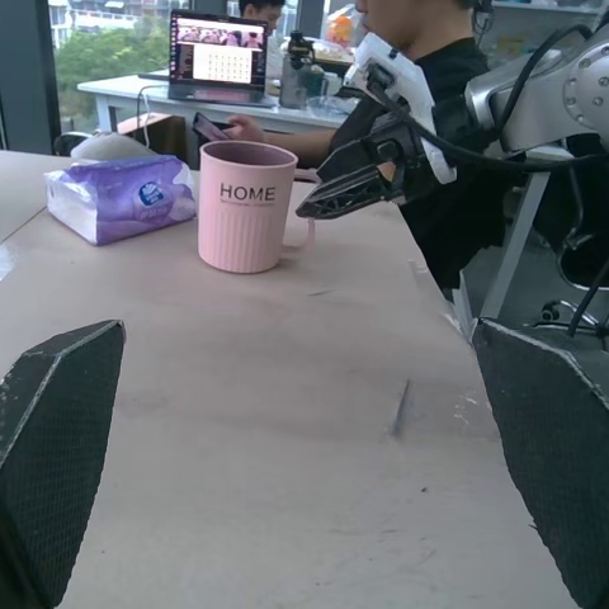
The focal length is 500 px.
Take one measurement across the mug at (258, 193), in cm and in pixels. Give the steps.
Real span: about 11.0 cm
Endpoints: (255, 271), (261, 143)
Span in the image = sqrt((261 - 255)^2 + (271 - 143)^2) = 128 px
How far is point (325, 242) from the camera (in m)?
0.482
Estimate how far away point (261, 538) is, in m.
0.211
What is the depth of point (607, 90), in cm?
28.2
